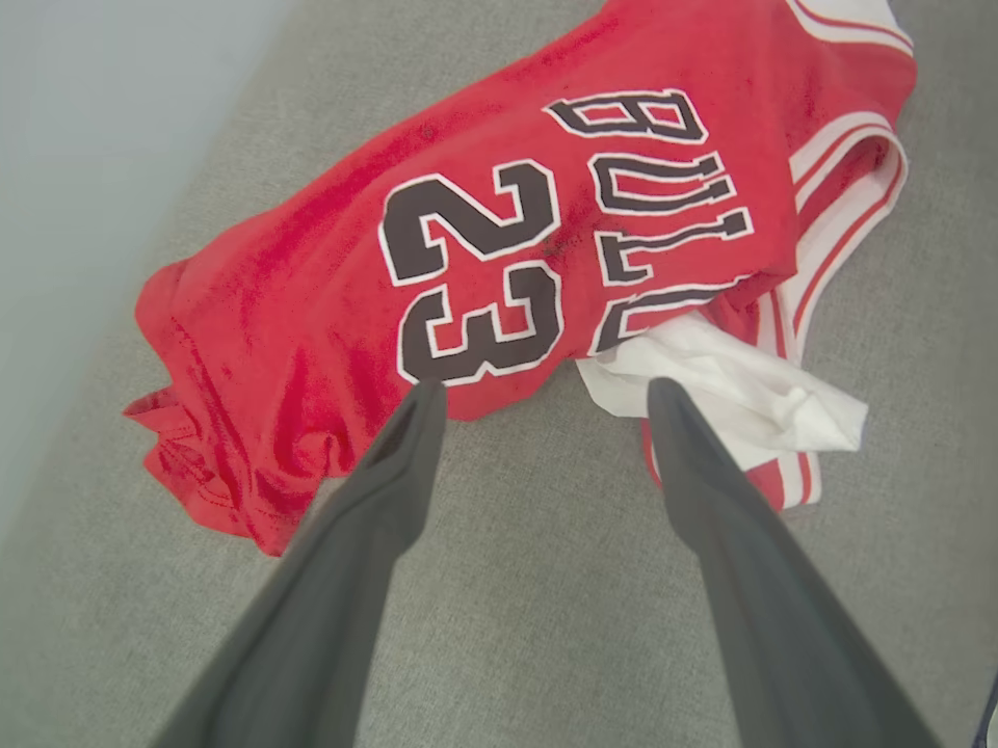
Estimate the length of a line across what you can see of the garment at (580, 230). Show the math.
Actual span ≈ 41.1 cm
Edge pixels: (155, 476), (880, 58)
Apparent span = √((880 − 155)² + (476 − 58)²) = 837 px
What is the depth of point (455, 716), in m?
0.212
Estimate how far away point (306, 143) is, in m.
0.307
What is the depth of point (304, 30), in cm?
34.2
